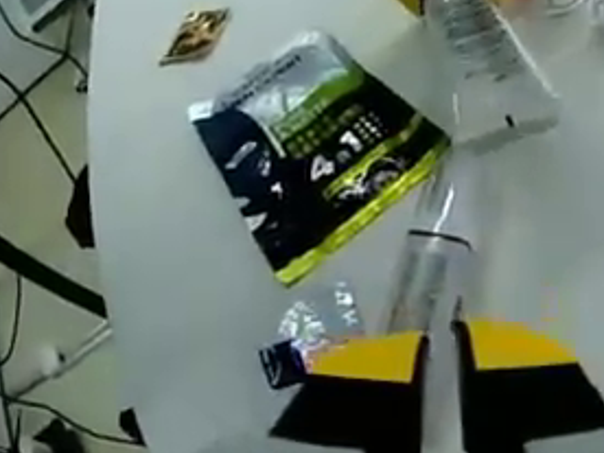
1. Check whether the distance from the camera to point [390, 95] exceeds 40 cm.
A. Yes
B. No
B.
